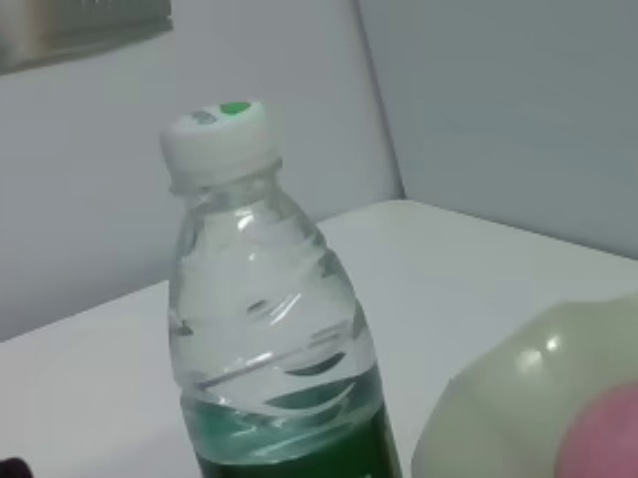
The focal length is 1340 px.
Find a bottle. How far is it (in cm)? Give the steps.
Location: (272, 343)
Edges: (184, 416), (379, 372)
Size in the image = √((379 - 184)² + (416 - 372)²) = 200 px
True size ≈ 5.9 cm
Distance from the camera = focal length · true size / size in the image = 1340 · 5.9 / 200 = 39.5 cm
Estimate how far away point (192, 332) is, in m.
0.390
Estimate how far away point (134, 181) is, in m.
0.846
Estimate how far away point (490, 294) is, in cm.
69.7
